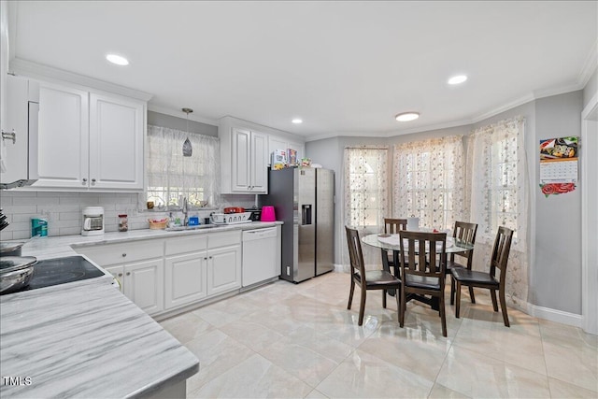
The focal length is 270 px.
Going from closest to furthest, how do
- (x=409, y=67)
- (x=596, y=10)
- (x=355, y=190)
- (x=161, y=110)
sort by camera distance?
(x=596, y=10) < (x=409, y=67) < (x=161, y=110) < (x=355, y=190)

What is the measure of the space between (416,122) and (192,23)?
3.32 metres

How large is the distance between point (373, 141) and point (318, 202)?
1471 millimetres

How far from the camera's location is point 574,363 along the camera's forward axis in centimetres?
206

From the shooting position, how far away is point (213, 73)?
96.3 inches

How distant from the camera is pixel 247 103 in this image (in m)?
3.20

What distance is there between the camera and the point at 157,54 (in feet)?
6.95

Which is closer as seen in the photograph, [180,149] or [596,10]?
[596,10]

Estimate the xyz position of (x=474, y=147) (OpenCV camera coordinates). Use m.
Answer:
(2.38, -0.71, 3.63)

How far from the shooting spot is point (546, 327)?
262 centimetres

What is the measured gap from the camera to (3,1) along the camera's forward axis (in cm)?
108

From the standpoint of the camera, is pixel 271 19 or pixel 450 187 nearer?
pixel 271 19

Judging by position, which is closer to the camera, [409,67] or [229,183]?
[409,67]

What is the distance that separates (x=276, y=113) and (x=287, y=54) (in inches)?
59.1

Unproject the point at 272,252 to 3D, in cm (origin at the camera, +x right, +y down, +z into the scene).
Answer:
(-39, 79, 395)

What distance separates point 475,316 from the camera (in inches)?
112

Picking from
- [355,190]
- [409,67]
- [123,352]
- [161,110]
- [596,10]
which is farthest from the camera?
[355,190]

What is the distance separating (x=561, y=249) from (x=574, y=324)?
73 cm

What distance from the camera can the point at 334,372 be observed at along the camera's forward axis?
196cm

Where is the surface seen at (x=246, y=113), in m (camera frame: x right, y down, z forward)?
(-0.71, -1.16, 3.60)

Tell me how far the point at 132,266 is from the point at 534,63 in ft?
13.1

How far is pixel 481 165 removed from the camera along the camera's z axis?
352 centimetres

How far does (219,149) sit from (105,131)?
1.48m
